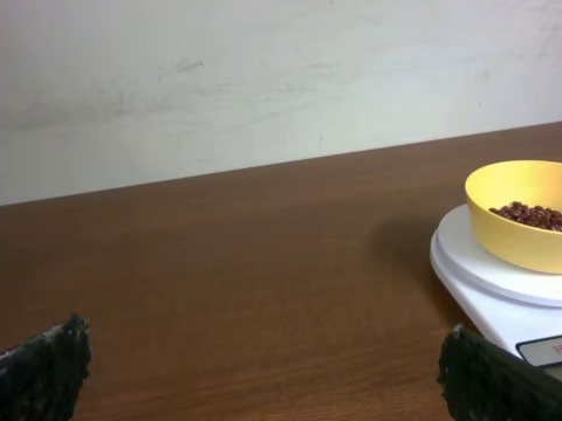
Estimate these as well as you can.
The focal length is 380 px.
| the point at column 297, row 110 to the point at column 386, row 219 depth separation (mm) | 142 |
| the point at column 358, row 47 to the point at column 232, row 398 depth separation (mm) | 289 |
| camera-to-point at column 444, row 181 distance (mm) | 515 |
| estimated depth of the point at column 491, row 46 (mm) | 579 |
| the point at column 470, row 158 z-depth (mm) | 568 |
